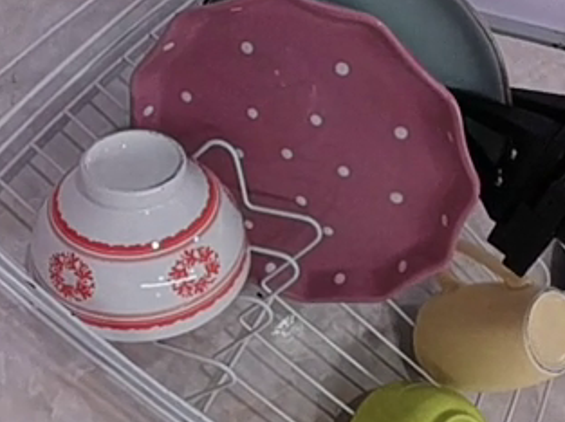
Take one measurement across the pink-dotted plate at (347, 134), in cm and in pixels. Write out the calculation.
Actual span ~ 18.5 cm
Edge pixels: (200, 8), (438, 270)
Span in pixels = sqrt((438 - 200)**2 + (270 - 8)**2) = 354 px
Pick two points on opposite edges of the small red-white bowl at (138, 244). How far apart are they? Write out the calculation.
Actual span ~ 9.4 cm
Edge pixels: (68, 177), (219, 311)
Span in pixels = sqrt((219 - 68)**2 + (311 - 177)**2) = 202 px
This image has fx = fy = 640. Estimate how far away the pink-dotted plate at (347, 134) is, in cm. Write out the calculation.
Distance from the camera = focal length * actual span / span in pixels = 640 * 18.5 / 354 = 33.4 cm
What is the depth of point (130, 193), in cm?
26.0
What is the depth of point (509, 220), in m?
0.32
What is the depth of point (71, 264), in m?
0.26
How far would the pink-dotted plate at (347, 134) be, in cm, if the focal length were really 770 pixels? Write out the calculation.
Distance from the camera = focal length * actual span / span in pixels = 770 * 18.5 / 354 = 40.2 cm
